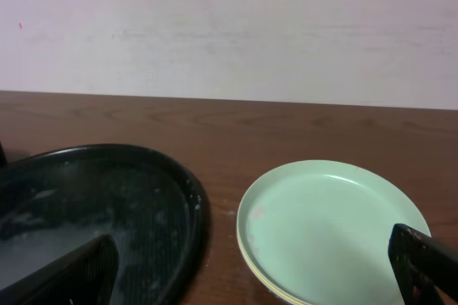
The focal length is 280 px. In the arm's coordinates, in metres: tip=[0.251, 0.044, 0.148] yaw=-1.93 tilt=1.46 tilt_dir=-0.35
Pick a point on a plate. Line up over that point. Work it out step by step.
Plate: pixel (321, 208)
Spot straight below the gripper: below the picture
Gap right in the picture ≈ 0.080 m
Gap up in the picture ≈ 0.175 m
Picture right, in the arm's axes = (cos(yaw), sin(yaw)) = (cos(-1.93), sin(-1.93)) = (-0.352, -0.936)
Picture up, in the arm's axes = (-sin(yaw), cos(yaw)) = (0.936, -0.352)
Move = gap right · picture right + gap up · picture up = 0.080 · (-0.352, -0.936) + 0.175 · (0.936, -0.352) = (0.136, -0.136) m
New position = tip + move = (0.251, 0.044) + (0.136, -0.136) = (0.387, -0.092) m
Length of the move = √(0.136² + (-0.136)²) = 0.192 m
Lined up already (within 0.02 m)? 0.192 ≥ 0.02, so no
